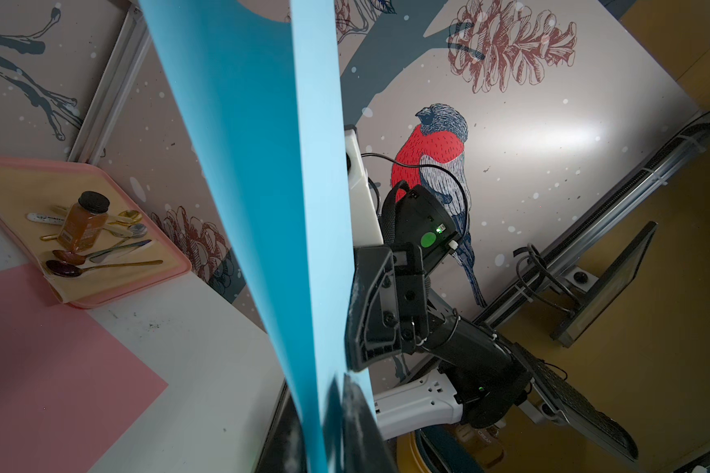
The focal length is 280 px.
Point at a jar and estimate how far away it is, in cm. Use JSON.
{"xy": [87, 217], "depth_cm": 48.7}
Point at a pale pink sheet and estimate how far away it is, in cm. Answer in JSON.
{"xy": [43, 389], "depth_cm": 35.4}
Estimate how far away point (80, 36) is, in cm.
56.9
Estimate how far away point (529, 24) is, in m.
0.53
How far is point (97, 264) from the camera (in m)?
0.53
